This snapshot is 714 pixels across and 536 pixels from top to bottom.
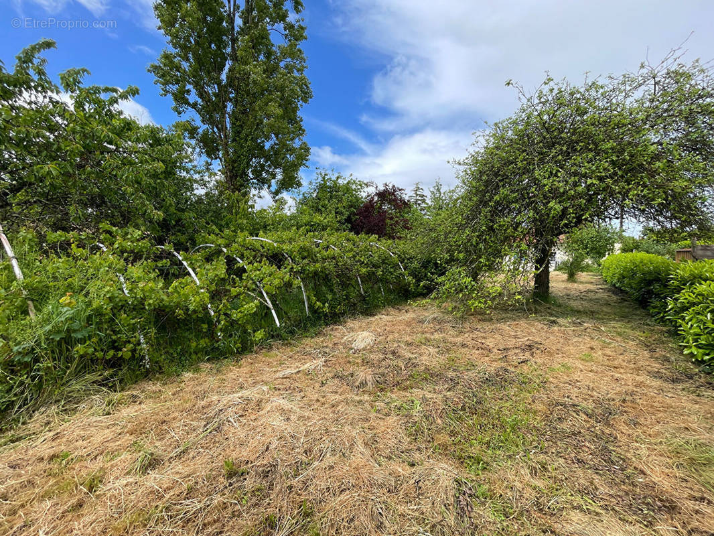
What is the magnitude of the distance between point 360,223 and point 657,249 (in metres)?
12.5

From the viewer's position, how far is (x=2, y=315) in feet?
6.91

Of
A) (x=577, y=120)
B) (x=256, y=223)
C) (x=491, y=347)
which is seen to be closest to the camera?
(x=491, y=347)

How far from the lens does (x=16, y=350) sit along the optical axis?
2.08 metres

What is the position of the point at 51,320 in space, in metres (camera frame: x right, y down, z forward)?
(-2.69, 0.46, 2.33)

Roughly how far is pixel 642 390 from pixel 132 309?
5.12m

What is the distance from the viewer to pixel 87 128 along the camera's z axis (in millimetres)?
3898

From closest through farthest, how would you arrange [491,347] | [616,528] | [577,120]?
1. [616,528]
2. [491,347]
3. [577,120]

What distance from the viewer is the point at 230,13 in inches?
412

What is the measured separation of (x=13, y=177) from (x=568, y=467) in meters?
7.25

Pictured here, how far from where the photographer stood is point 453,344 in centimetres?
379

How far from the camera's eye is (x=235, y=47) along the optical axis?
10.5 m

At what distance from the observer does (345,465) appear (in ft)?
5.56

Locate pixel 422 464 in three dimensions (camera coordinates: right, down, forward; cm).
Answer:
(43, 127, 171)

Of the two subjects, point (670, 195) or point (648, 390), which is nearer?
point (648, 390)

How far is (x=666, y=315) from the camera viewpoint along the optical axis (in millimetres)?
4020

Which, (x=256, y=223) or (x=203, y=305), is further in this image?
(x=256, y=223)

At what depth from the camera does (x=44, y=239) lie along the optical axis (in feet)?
12.4

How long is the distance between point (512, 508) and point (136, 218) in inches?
244

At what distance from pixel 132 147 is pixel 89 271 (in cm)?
286

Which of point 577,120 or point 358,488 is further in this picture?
point 577,120

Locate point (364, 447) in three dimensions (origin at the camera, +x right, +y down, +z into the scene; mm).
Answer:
(49, 1254, 1842)

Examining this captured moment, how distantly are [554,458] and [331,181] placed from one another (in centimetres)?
1289
